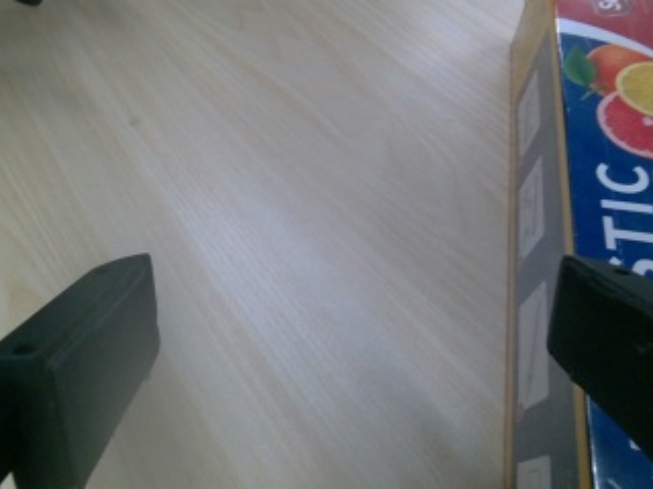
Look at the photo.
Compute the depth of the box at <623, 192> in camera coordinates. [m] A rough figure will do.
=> Estimated at 0.13 metres.
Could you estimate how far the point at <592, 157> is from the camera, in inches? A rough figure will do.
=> 6 inches from the camera.
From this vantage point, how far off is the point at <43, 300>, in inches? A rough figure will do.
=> Roughly 7 inches from the viewpoint.
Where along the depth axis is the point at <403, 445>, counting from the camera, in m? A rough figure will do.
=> Depth: 0.14 metres.
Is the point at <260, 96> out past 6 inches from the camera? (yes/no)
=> Yes.
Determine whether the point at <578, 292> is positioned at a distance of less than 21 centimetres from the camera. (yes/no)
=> Yes.
